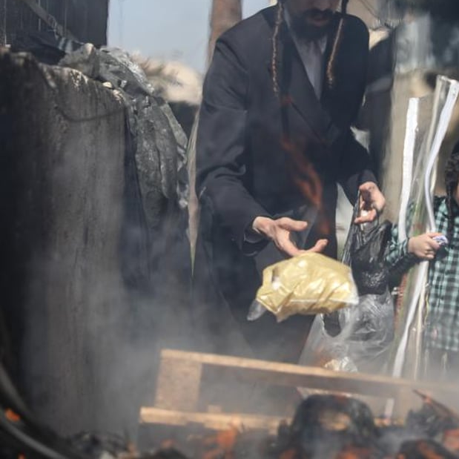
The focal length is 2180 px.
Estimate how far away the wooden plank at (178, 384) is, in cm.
693.7
